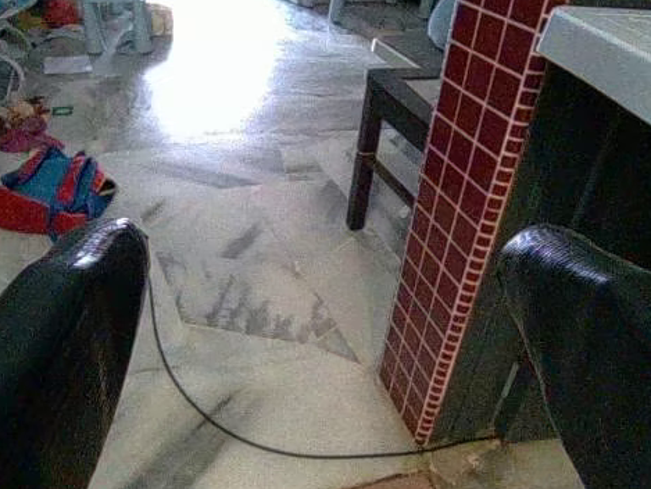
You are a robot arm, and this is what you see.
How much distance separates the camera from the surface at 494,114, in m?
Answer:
0.649 meters.
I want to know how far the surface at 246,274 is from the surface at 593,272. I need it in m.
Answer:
1.158 meters.
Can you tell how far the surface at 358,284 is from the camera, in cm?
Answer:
122.4 centimeters.
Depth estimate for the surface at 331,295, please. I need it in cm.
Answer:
118.9 centimeters.
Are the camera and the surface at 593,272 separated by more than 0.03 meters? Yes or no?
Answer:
Yes.
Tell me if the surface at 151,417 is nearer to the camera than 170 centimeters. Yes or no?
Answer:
Yes.
